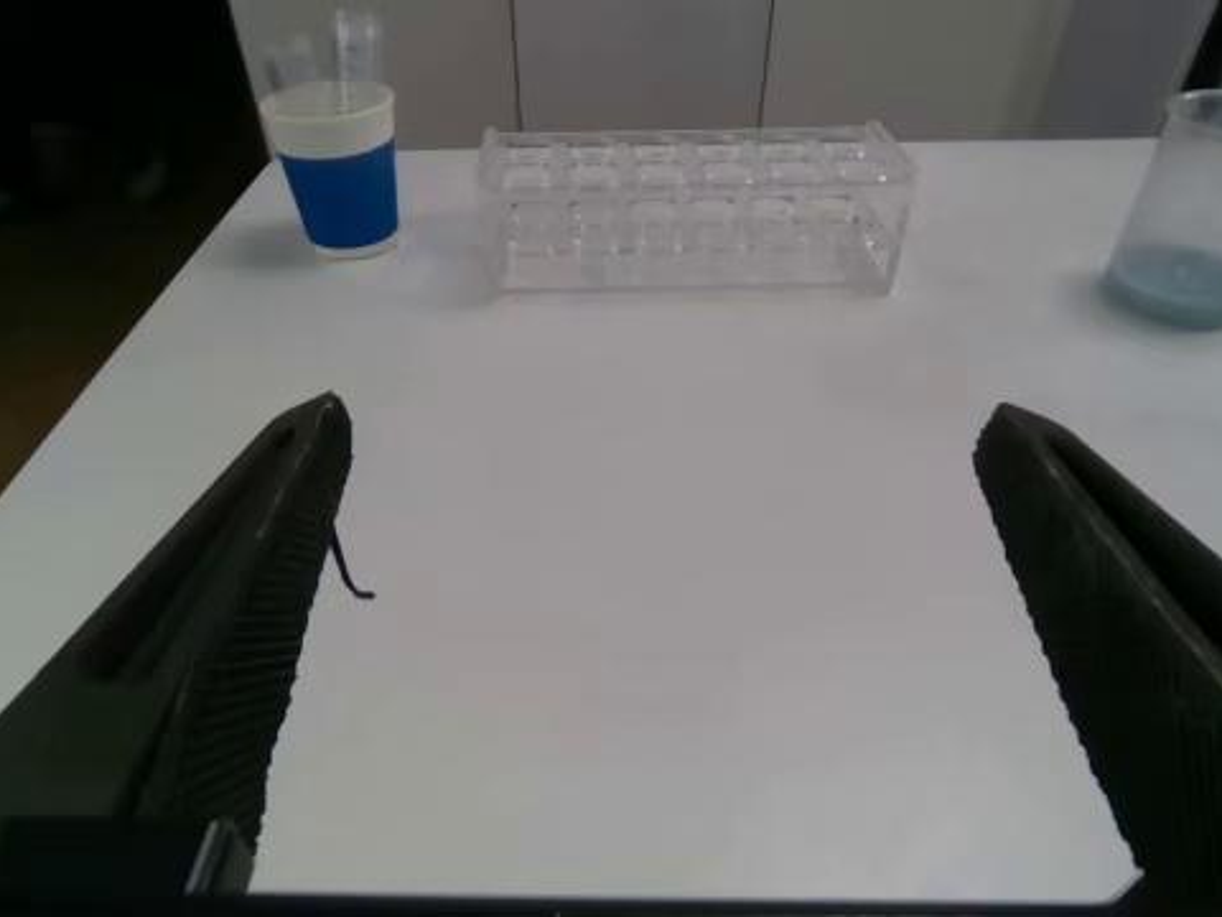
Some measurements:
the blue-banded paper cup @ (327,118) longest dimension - 10.1 cm
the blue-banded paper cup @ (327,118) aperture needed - 6.3 cm
